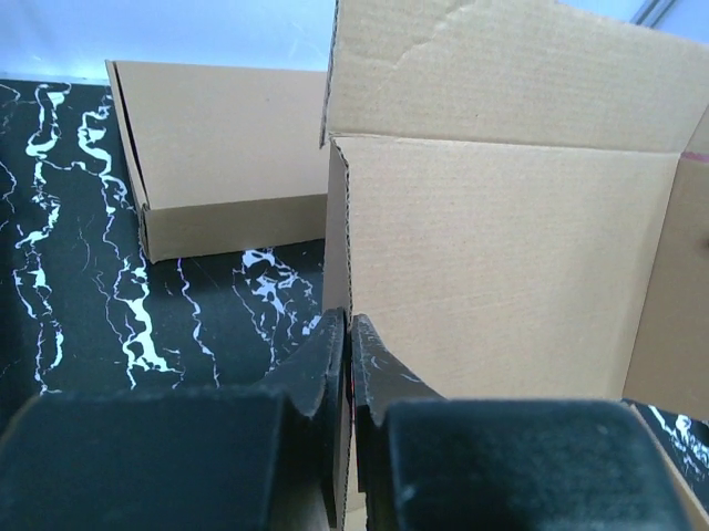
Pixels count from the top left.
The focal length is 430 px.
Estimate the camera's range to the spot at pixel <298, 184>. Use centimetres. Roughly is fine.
About 36 centimetres
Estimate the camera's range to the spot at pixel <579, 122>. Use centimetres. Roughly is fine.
About 24 centimetres
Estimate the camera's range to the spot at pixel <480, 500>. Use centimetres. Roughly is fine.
About 3 centimetres
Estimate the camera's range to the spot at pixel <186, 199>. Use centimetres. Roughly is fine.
About 31 centimetres
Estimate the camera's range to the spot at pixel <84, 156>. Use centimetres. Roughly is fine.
About 38 centimetres
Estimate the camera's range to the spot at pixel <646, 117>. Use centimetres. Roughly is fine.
About 27 centimetres
